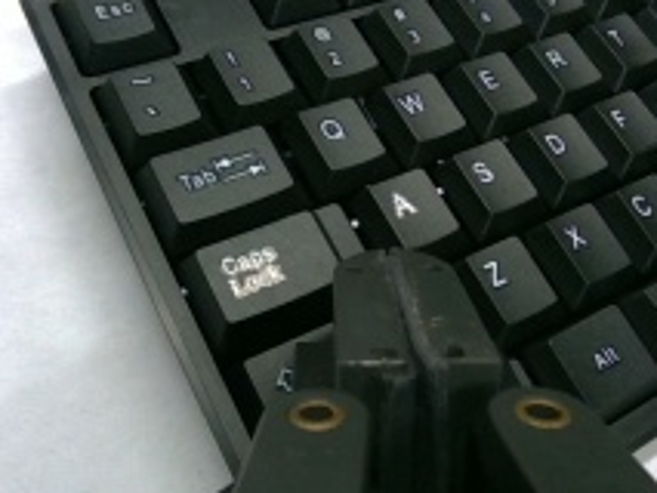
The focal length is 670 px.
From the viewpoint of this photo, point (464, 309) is 8.2 centimetres away.
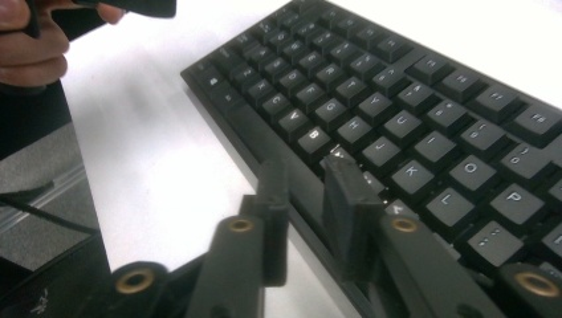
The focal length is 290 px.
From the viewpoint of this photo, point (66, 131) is 131.3 centimetres away.
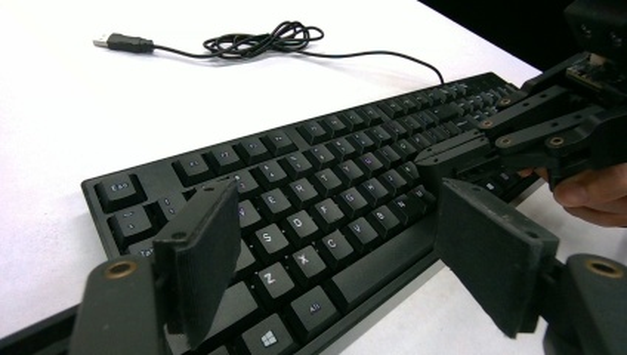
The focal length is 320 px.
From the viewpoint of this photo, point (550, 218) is 25.8 centimetres away.
